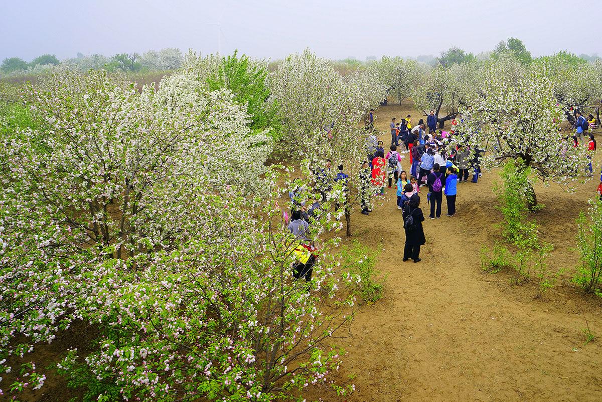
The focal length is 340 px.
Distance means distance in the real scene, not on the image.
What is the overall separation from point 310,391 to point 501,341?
14.6 feet

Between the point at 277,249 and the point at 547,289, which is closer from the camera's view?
the point at 277,249

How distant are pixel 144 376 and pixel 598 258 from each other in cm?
1037

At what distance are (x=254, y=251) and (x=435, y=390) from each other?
4511 millimetres

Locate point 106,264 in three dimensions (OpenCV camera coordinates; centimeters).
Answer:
(-288, 95, 507)

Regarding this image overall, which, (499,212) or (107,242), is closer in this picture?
(107,242)

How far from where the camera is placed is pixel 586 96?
30.4 metres

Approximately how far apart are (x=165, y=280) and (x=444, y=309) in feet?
23.8

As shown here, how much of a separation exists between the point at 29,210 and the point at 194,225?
362cm

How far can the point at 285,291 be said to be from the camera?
5.89 m

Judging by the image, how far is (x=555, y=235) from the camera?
482 inches

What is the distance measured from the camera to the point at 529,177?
16.4m

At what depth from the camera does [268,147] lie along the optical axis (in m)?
15.7

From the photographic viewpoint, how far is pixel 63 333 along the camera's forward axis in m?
9.13

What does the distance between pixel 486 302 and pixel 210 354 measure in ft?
24.7

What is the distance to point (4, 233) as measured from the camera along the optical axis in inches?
269

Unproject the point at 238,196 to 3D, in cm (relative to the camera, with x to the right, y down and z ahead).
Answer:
(-136, -9, 748)

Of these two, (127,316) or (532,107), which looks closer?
(127,316)

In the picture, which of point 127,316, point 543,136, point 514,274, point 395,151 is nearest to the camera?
point 127,316

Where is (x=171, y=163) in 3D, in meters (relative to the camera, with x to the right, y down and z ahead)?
(-3.31, -0.96, 8.79)

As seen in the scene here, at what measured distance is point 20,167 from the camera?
25.7 ft

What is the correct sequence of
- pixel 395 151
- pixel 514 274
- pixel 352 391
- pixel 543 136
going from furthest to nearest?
pixel 395 151 → pixel 543 136 → pixel 514 274 → pixel 352 391

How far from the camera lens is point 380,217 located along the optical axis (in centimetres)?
1587
